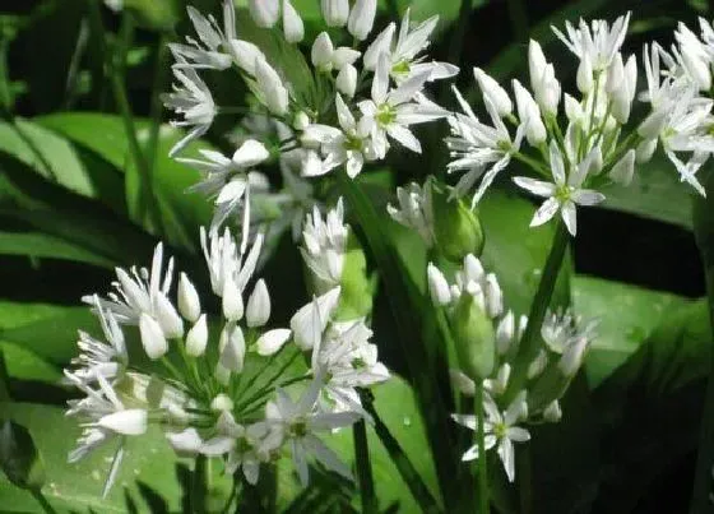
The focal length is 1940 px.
Q1. Which of these two is further from the camera: the spot at pixel column 412, row 417, the green stem at column 538, row 310?
A1. the spot at pixel column 412, row 417

Q2. distance from camera to the white flower at column 480, row 147 (millimetres)?
A2. 340 mm

Q3. Camera-to-white flower cluster at column 221, row 366 range (millimetres)?
A3. 316 mm

